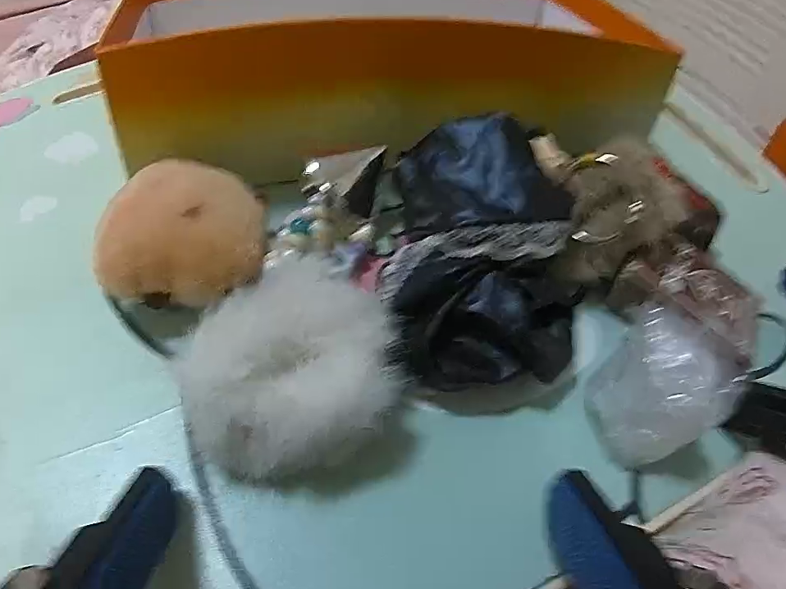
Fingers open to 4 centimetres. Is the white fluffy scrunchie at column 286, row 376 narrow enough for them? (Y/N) N.
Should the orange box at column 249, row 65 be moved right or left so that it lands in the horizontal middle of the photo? Right.
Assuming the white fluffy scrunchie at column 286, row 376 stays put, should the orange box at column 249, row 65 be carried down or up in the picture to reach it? Down.
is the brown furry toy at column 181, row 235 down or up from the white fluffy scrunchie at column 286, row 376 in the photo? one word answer Up.
